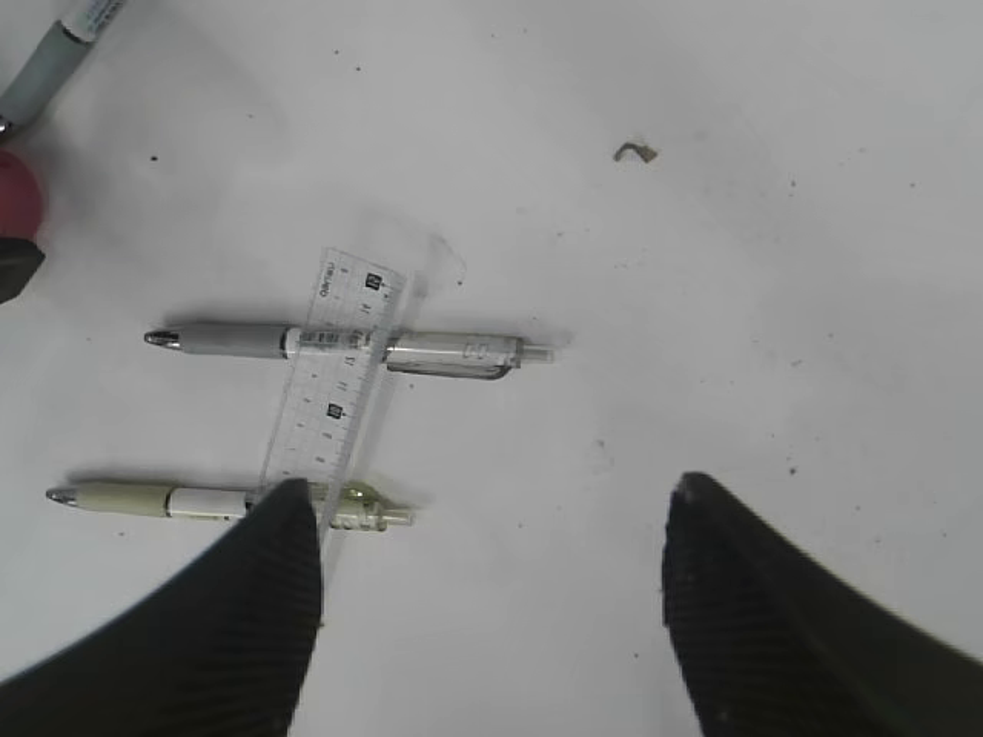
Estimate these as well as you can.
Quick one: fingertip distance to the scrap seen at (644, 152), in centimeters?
15.5 centimeters

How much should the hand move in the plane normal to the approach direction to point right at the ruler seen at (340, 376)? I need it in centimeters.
left by 5.1 centimeters and down by 5.2 centimeters

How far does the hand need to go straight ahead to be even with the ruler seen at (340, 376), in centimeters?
14.4 centimeters

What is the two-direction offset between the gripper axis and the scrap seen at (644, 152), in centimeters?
right by 5.3 centimeters and up by 2.8 centimeters

